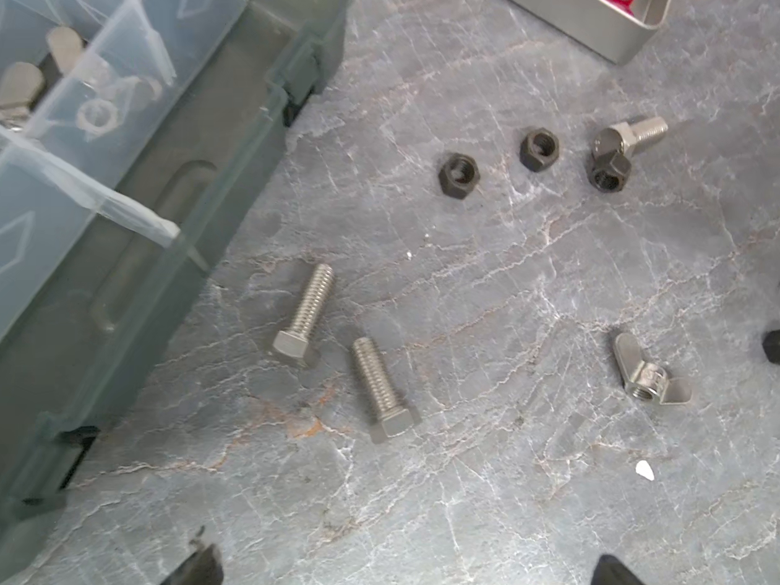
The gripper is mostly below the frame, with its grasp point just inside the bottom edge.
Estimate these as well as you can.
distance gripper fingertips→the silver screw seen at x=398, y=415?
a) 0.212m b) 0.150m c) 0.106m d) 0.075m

c

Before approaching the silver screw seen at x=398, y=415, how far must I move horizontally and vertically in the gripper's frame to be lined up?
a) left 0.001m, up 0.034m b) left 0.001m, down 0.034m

b

